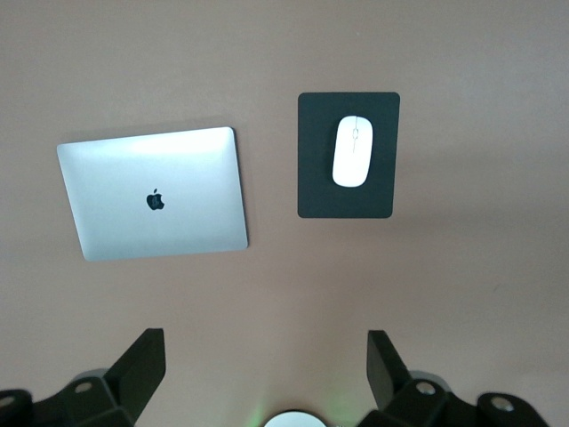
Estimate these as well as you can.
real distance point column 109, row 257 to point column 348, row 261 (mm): 437
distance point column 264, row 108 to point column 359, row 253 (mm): 301
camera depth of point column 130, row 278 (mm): 643
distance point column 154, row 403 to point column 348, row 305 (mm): 454
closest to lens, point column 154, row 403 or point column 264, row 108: point column 264, row 108
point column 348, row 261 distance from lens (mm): 625
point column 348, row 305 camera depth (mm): 647
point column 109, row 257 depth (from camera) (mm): 630
